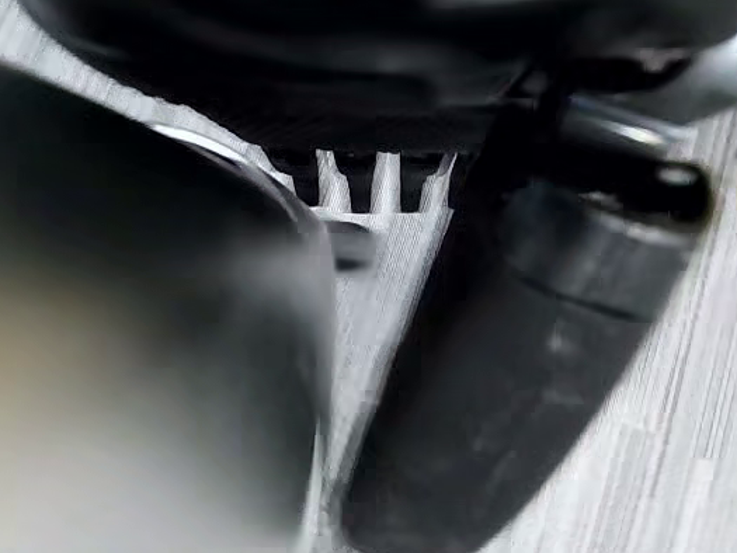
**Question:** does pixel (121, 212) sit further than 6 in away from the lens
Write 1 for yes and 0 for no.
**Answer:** 0

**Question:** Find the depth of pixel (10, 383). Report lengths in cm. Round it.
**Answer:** 8 cm

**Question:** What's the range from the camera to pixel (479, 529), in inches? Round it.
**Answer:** 3 in

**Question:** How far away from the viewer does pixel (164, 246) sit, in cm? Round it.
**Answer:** 10 cm

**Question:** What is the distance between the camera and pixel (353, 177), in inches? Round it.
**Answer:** 6 in

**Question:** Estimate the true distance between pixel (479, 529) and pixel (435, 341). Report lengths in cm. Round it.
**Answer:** 4 cm

